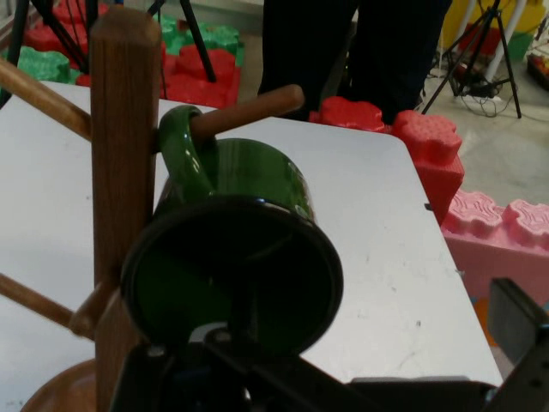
> The mug tree at column 125, row 163 is how far from the camera? I need it in cm. Round it.
21cm
> Roughly how far is pixel column 73, row 98 from pixel column 315, row 160 in the actual scene? I need it in cm. Round it.
39cm
> What's the camera depth reading for pixel column 315, row 160? I need it in cm. Round it.
77cm
> Work out how far pixel column 230, row 149 is from the mug tree at column 125, row 163. I need it in cm. Round it.
5cm
